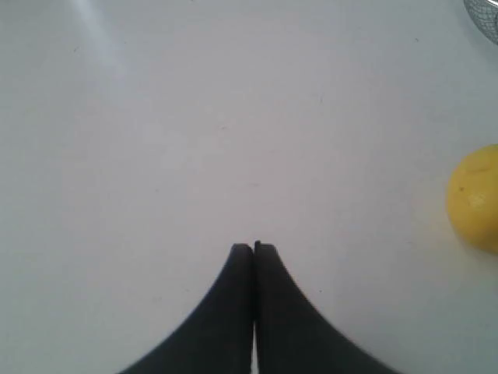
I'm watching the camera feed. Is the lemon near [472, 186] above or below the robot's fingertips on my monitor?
above
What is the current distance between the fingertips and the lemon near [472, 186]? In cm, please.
14.0 cm
